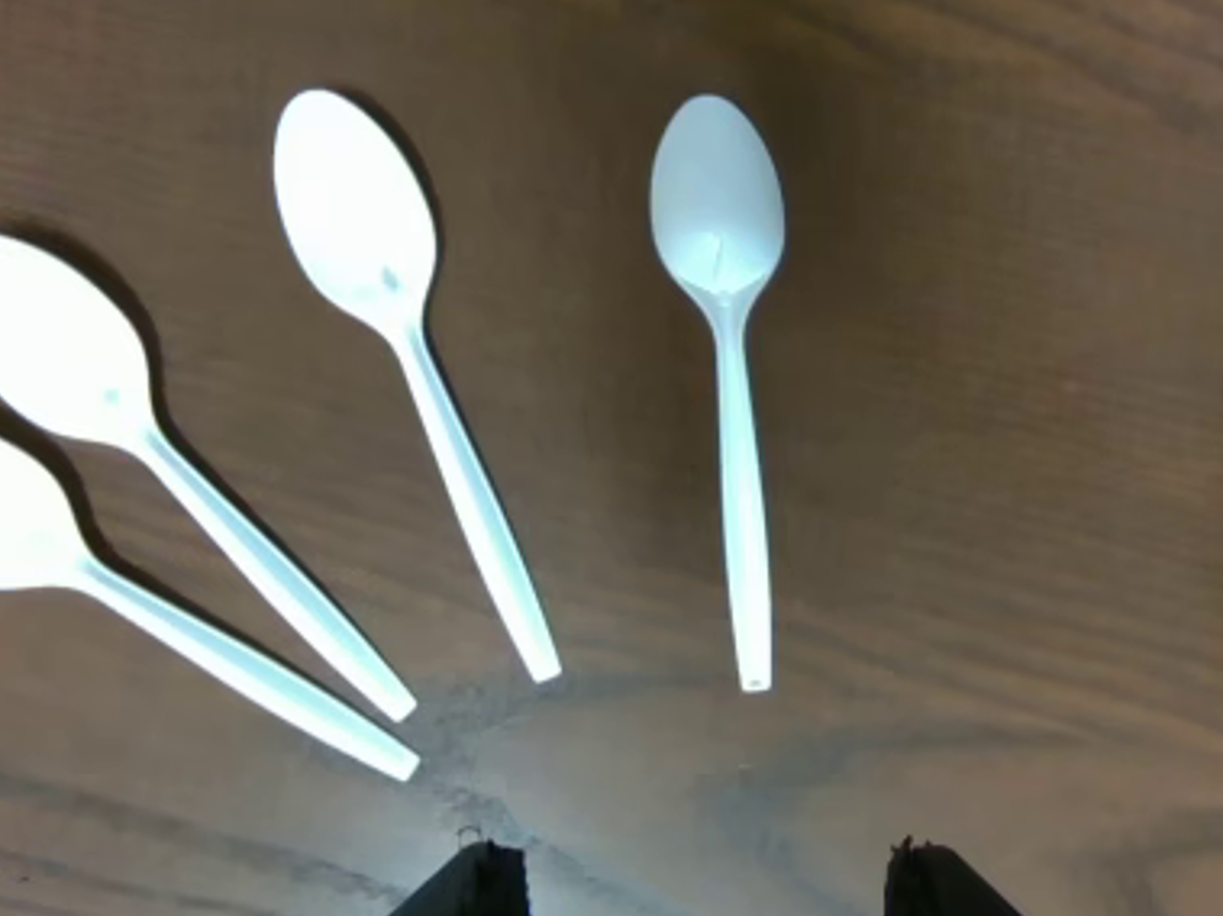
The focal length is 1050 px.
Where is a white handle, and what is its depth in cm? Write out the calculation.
Pixel: (269, 566)
Edge pixels: (142, 445), (409, 712)
Size in pixels = sqrt((409 - 142)^2 + (712 - 445)^2) = 378 px
Real size: about 10.2 cm
Depth = focal length * real size / size in pixels = 1050 * 10.2 / 378 = 28.3 cm
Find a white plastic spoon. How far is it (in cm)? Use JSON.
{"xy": [53, 346], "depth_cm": 27.8}
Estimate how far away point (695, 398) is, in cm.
29.6
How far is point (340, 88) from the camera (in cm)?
29.3
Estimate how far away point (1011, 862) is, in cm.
29.7
